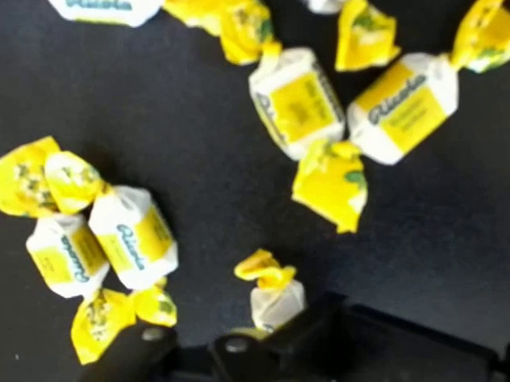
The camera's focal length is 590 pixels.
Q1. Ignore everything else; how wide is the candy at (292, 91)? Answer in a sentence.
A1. The real width of the candy at (292, 91) is roughly 1.7 cm.

